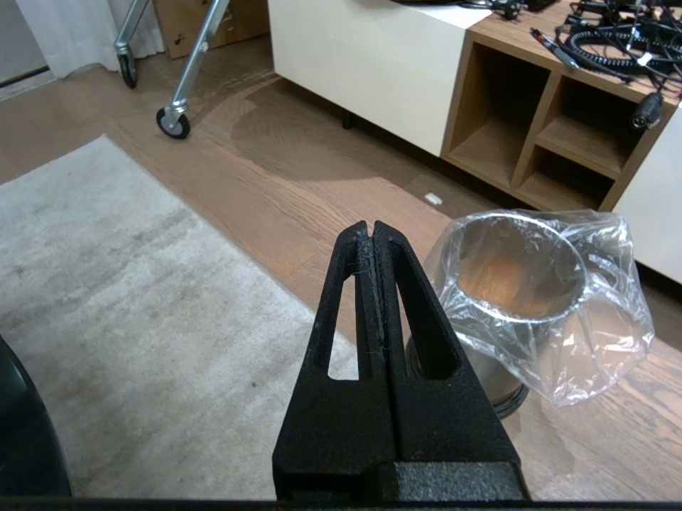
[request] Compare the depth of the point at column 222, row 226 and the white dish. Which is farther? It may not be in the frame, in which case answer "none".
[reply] none
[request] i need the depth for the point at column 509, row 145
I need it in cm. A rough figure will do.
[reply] From where the picture was taken, the point at column 509, row 145 is about 111cm away.
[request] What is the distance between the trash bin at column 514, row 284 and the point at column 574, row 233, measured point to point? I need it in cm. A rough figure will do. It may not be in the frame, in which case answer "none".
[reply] The point at column 574, row 233 lies at a distance from the trash bin at column 514, row 284 of about 15cm.
